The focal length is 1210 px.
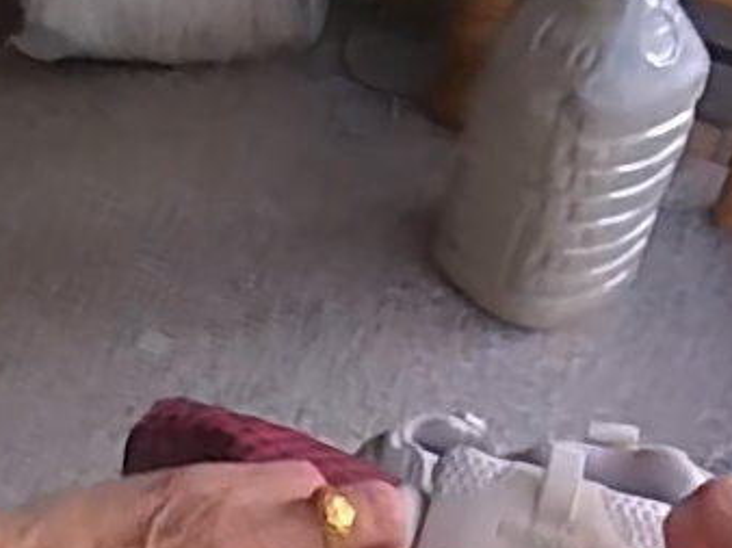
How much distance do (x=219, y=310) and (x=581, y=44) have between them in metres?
0.437

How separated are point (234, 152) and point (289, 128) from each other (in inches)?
3.59

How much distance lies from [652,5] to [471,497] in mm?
813

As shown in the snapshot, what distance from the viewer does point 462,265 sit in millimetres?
1255

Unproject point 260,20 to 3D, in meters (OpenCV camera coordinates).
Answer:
(-0.135, -0.326, 1.533)

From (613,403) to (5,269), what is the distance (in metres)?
0.620

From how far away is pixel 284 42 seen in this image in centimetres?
156.7

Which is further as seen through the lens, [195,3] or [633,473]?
[195,3]

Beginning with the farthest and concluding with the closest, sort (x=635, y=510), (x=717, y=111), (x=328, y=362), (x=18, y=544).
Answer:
(x=717, y=111)
(x=328, y=362)
(x=635, y=510)
(x=18, y=544)

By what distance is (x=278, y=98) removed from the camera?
5.188 ft

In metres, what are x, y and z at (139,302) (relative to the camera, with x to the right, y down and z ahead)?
(-0.231, 0.029, 1.219)

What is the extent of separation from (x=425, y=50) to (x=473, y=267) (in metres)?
0.496

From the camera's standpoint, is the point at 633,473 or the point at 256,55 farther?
the point at 256,55

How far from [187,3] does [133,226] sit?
13.09 inches

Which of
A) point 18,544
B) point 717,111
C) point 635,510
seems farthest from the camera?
point 717,111

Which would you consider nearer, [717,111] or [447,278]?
[447,278]

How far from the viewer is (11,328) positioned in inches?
45.51

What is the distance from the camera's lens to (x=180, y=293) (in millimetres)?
1244

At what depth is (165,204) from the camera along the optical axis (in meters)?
1.368

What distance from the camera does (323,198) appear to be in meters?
1.402

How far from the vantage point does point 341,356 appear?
3.908 ft

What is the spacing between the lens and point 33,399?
1.094 metres

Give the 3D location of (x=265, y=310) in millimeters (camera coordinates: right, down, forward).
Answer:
(-103, 37, 1233)
